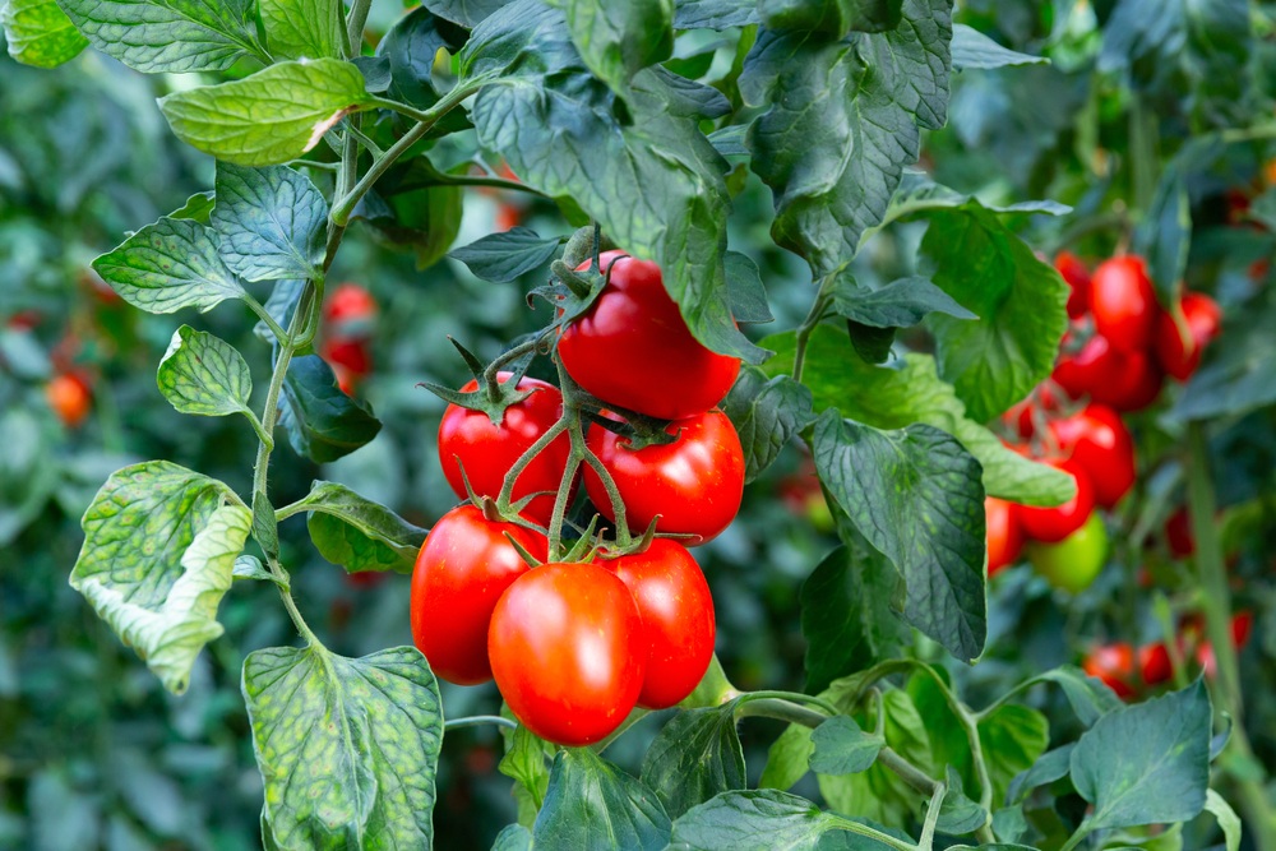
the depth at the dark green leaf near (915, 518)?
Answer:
That's 62.1 centimetres.
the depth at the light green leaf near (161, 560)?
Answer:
That's 55.1 centimetres.
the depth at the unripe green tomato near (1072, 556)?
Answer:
That's 112.3 centimetres.
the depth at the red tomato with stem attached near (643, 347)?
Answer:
That's 55.9 centimetres.
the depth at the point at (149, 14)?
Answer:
That's 58.5 centimetres.
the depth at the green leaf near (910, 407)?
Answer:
That's 71.1 centimetres.
